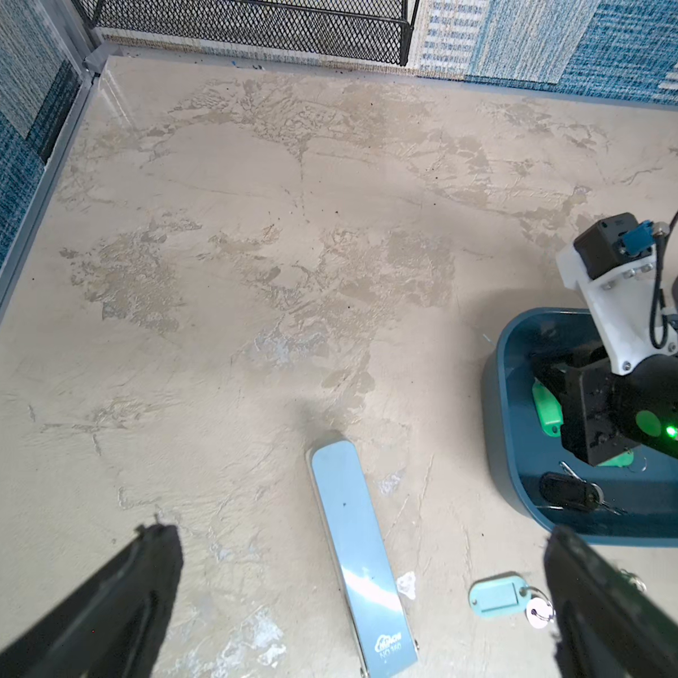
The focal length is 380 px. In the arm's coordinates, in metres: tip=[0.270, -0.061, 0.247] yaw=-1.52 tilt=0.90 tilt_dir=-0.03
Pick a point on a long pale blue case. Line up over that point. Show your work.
Long pale blue case: at (360, 556)
Going straight down, the gripper lands at: (338, 524)
Gap right in the image: about 0.015 m
Gap up in the image: about -0.018 m
Image right, in the arm's axes = (cos(yaw), sin(yaw)) = (cos(-1.52), sin(-1.52)) = (0.051, -0.999)
Image up, in the arm's axes = (-sin(yaw), cos(yaw)) = (0.999, 0.051)
Move = gap right * image right + gap up * image up = 0.015 * (0.051, -0.999) + (-0.018) * (0.999, 0.051) = (-0.017, -0.016) m
Target = tip + move = (0.270, -0.061) + (-0.017, -0.016) = (0.253, -0.077) m
Distance to move = sqrt((-0.017)^2 + (-0.016)^2) = 0.023 m
Already lined up (within 0.02 m)? 0.023 >= 0.02, so no
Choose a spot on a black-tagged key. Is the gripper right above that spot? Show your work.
Black-tagged key: at (571, 490)
Going straight down, the gripper lands at: (338, 524)
Gap right in the image: about 0.200 m
Gap up in the image: about 0.022 m
Image right, in the arm's axes = (cos(yaw), sin(yaw)) = (cos(-1.52), sin(-1.52)) = (0.051, -0.999)
Image up, in the arm's axes = (-sin(yaw), cos(yaw)) = (0.999, 0.051)
Move = gap right * image right + gap up * image up = 0.200 * (0.051, -0.999) + 0.022 * (0.999, 0.051) = (0.032, -0.199) m
Target = tip + move = (0.270, -0.061) + (0.032, -0.199) = (0.302, -0.260) m
Distance to move = sqrt(0.032^2 + (-0.199)^2) = 0.202 m
Lined up (within 0.02 m)? 0.202 >= 0.02, so no
